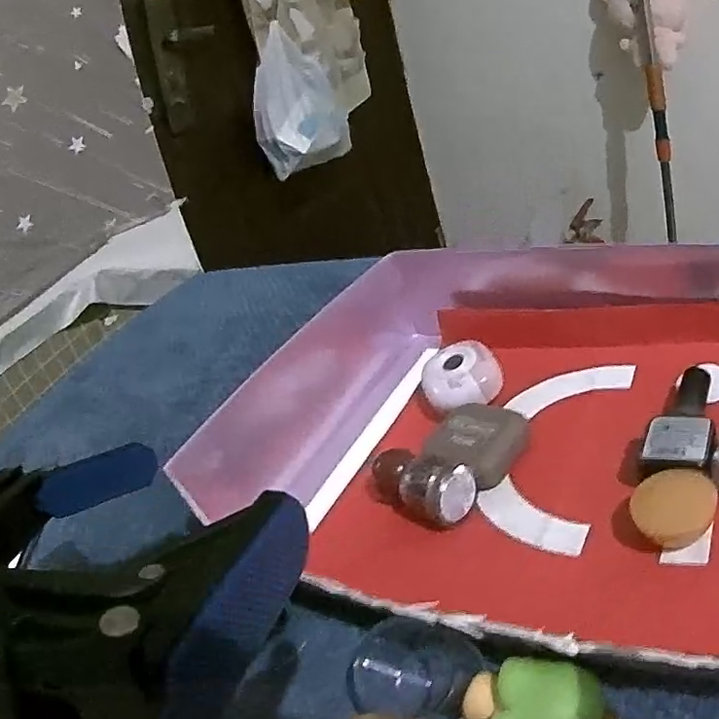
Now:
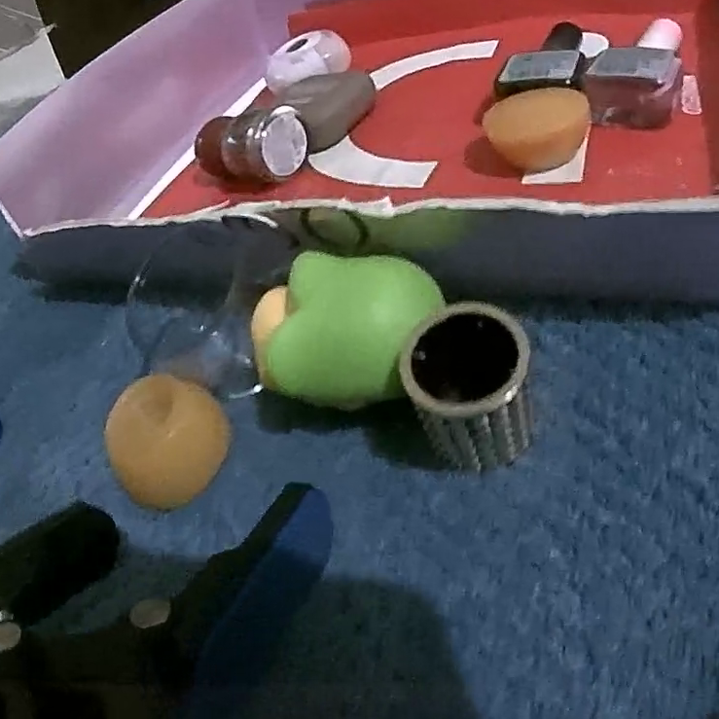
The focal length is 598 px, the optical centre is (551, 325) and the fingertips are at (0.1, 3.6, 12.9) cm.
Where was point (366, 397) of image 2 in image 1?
out of view
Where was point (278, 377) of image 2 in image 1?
out of view
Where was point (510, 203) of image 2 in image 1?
[660, 657]
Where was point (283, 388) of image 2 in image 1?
out of view
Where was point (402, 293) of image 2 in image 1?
[574, 693]
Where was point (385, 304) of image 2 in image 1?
[563, 702]
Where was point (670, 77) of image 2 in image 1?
out of view
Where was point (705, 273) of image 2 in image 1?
out of view
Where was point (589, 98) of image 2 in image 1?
[717, 485]
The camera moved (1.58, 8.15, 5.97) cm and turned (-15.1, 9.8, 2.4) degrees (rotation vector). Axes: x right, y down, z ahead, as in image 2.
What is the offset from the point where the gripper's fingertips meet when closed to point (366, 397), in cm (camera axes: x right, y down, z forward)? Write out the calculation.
In image 1: out of view, so can't triangulate
Depth ≈ 12.6 cm
Right of the camera ≈ -4.1 cm
Down from the camera ≈ 1.6 cm
Offset = (right, down, depth) - fingertips = (-4.1, 1.6, 12.6) - (0.1, 3.6, 12.9) = (-4.2, -2.0, -0.3) cm
Would the fingertips close on that exact spot? no
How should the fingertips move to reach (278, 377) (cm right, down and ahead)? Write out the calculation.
In image 1: out of view, so can't triangulate
Depth ≈ 12.1 cm
Right of the camera ≈ -6.0 cm
Down from the camera ≈ 1.1 cm
Offset = (right, down, depth) - fingertips = (-6.0, 1.1, 12.1) - (0.1, 3.6, 12.9) = (-6.1, -2.5, -0.8) cm
Would the fingertips close on that exact spot? no
